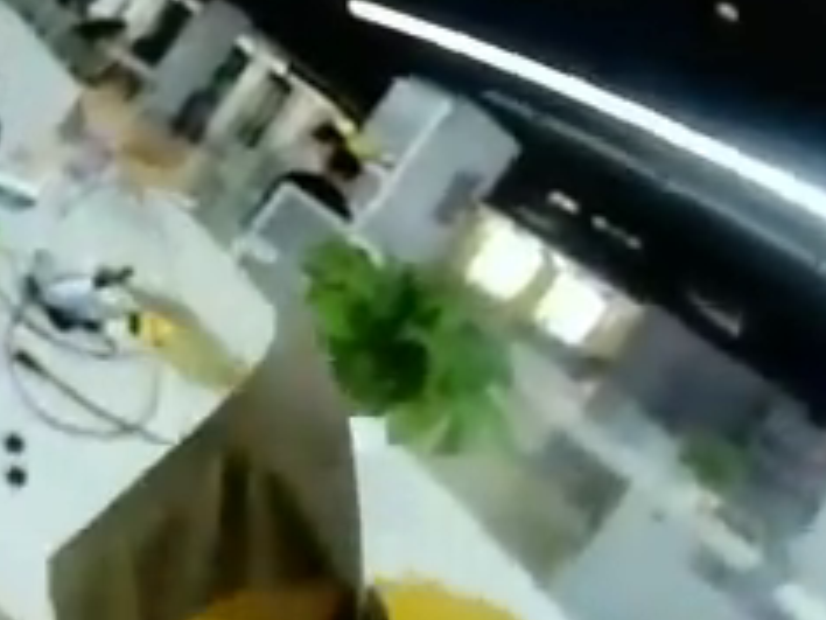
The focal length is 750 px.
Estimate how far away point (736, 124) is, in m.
3.932
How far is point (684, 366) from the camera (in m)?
5.393
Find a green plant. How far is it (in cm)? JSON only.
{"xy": [418, 362], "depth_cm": 92.5}
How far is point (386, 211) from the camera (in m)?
5.736
